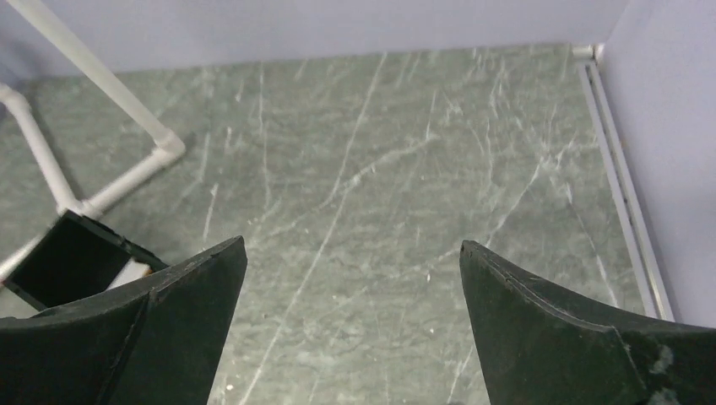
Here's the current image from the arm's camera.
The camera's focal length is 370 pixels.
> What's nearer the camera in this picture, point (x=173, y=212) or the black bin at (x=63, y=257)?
black bin at (x=63, y=257)
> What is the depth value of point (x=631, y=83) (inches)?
22.3
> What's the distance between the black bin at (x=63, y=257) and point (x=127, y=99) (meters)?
0.240
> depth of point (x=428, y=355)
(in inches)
17.8
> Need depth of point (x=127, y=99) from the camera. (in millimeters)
516
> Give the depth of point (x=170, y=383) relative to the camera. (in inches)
3.7
